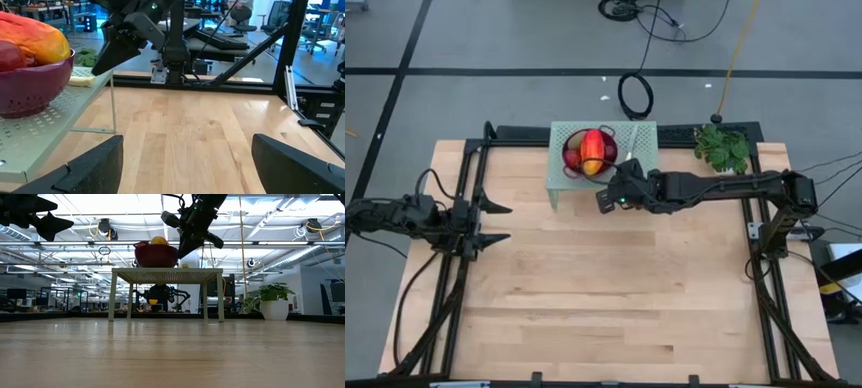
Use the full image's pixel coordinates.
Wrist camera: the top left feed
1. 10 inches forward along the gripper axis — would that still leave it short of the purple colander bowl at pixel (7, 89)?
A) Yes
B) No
B) No
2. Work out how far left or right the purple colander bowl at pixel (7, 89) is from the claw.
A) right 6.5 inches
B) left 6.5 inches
B) left 6.5 inches
